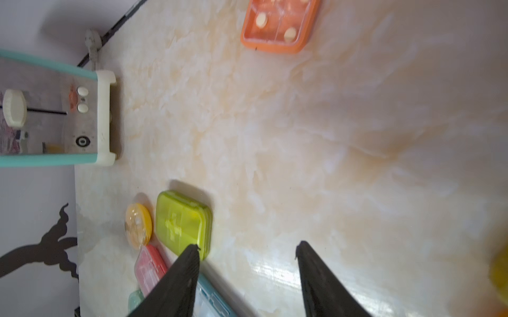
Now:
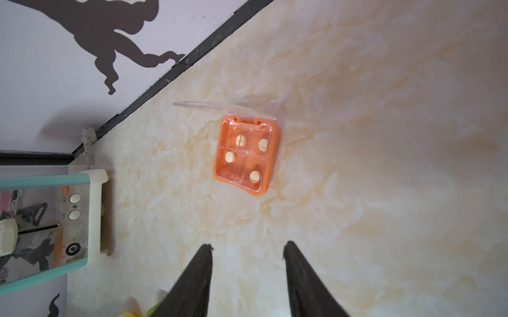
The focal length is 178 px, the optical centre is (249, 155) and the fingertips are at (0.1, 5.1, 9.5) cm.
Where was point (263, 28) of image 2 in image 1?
out of view
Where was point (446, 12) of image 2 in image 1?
out of view
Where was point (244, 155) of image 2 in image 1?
[278, 17]
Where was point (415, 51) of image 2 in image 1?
out of view
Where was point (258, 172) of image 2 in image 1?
[295, 29]
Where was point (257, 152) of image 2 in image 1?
[296, 7]
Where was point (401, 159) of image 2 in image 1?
out of view
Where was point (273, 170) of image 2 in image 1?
[313, 26]
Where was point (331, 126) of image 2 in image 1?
out of view
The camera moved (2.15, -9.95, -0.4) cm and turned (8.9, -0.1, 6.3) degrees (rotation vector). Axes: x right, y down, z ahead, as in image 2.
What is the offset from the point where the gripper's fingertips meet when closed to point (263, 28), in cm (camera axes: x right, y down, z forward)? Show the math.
Same point in image 1: out of view, so can't triangulate
Estimated depth ≈ 19.4 cm
Right of the camera ≈ 1.6 cm
Down from the camera ≈ -12.9 cm
Offset = (right, down, depth) − fingertips = (1.6, -12.9, 19.4) − (0.1, 5.1, 9.5) = (1.5, -18.0, 9.9) cm
Between the fingers? no
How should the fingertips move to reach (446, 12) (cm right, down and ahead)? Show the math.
Same point in image 1: out of view, so can't triangulate
Estimated depth ≈ 11.7 cm
Right of the camera ≈ 13.0 cm
Down from the camera ≈ -8.8 cm
Offset = (right, down, depth) − fingertips = (13.0, -8.8, 11.7) − (0.1, 5.1, 9.5) = (12.9, -13.9, 2.2) cm
Between the fingers? no
